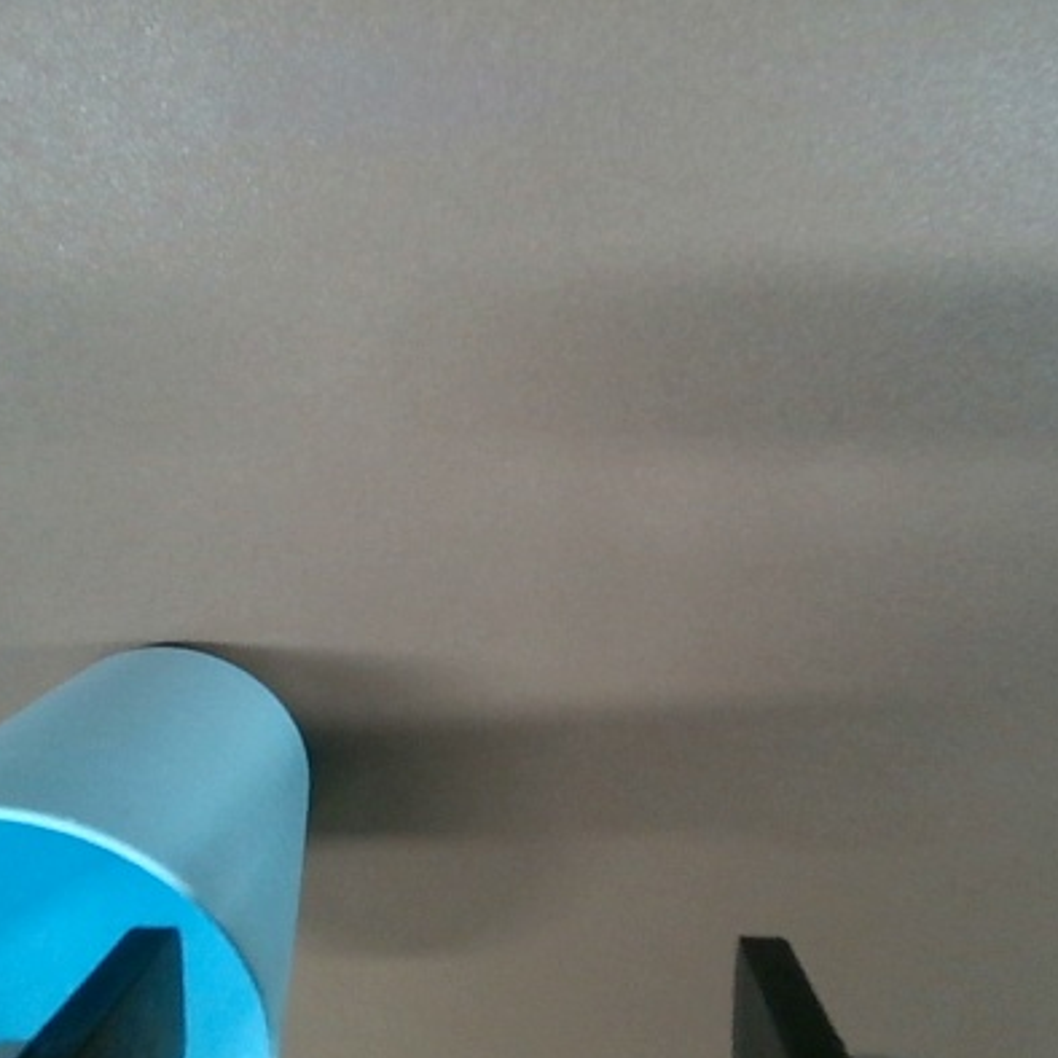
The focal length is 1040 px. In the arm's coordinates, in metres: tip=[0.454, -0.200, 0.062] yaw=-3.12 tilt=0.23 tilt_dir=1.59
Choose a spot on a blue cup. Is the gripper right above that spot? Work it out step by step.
Blue cup: at (60, 949)
Where the gripper would land: (476, 784)
Offset right in the picture ≈ -0.083 m
Offset up in the picture ≈ -0.017 m
Picture right, in the arm's axes = (cos(yaw), sin(yaw)) = (cos(-3.12), sin(-3.12)) = (-1.000, -0.022)
Picture up, in the arm's axes = (-sin(yaw), cos(yaw)) = (0.022, -1.000)
Move = offset right * picture right + offset up * picture up = -0.083 * (-1.000, -0.022) + (-0.017) * (0.022, -1.000) = (0.083, 0.019) m
New position = tip + move = (0.454, -0.200) + (0.083, 0.019) = (0.537, -0.181) m
Length of the move = sqrt(0.083^2 + 0.019^2) = 0.085 m
Lined up (within 0.02 m)? 0.085 >= 0.02, so no
